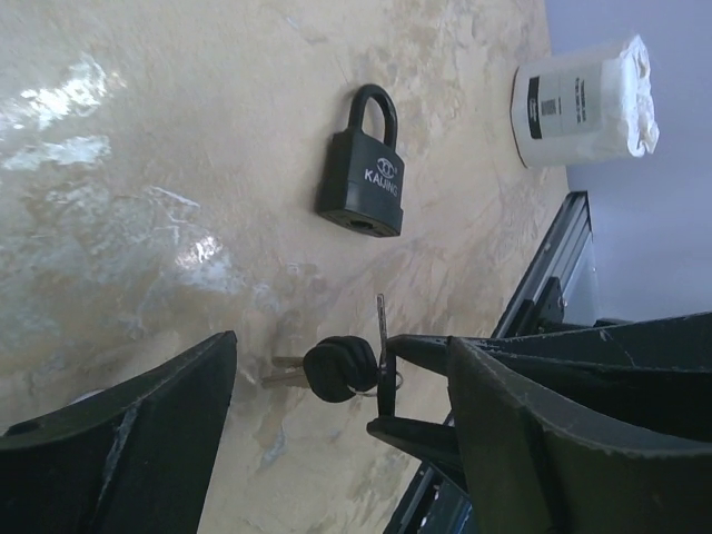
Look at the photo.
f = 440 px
Input: Assuming camera axes x right, y down, z forward, what's the position vector of the white roll with respect to the gripper fingertips, in millimeters?
Output: (216, -184, 255)
Input: Quick one: the key relative to the gripper fingertips, in millimeters, axes x right, y down, z forward?
Output: (-2, 17, 35)
Input: From the gripper's fingertips, what is the position of the padlock, in millimeters? Axes: x right, y down, z forward.
Output: (8, -72, 89)
